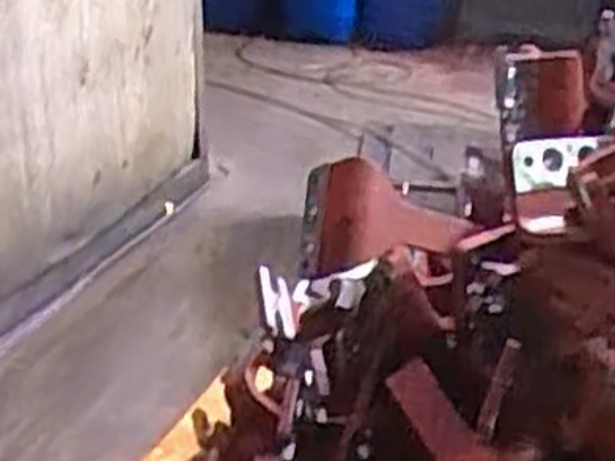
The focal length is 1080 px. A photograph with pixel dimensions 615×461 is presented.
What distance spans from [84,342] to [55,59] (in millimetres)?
476

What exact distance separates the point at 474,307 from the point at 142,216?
1205 mm

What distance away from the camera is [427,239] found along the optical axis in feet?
3.079

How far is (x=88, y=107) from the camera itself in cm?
192.0

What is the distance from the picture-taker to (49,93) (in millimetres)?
1768

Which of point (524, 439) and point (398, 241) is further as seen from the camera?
point (398, 241)

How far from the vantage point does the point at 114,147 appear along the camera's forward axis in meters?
2.031

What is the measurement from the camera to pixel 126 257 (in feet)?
6.415

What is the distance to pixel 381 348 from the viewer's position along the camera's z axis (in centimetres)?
102.9

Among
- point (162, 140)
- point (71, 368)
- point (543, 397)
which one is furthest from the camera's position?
point (162, 140)

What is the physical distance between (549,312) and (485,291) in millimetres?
57

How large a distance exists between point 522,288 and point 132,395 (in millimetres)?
825

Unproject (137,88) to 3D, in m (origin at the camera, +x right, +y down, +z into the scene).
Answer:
(-0.331, -0.276, 2.114)

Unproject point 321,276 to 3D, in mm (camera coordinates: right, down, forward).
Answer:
(13, 42, 1010)

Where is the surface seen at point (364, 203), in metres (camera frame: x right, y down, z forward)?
(0.051, -0.024, 0.972)

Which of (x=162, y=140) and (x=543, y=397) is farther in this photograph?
(x=162, y=140)

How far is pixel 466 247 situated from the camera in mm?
881

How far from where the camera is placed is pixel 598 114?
1.172 metres

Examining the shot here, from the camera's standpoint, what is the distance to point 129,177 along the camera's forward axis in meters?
2.124

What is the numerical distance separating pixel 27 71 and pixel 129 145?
42.1 centimetres

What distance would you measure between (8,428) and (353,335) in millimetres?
652

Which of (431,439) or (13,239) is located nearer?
(431,439)

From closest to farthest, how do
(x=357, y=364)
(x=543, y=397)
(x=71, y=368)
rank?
1. (x=543, y=397)
2. (x=357, y=364)
3. (x=71, y=368)
